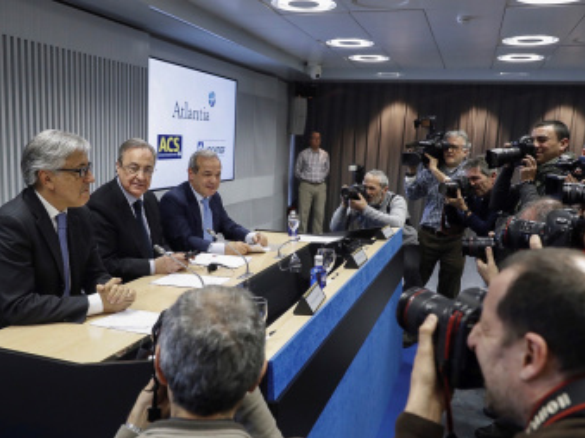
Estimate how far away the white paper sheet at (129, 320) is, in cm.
171.4
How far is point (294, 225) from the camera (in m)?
3.099
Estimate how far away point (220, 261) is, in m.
2.590
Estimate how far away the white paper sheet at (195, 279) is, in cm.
222.6
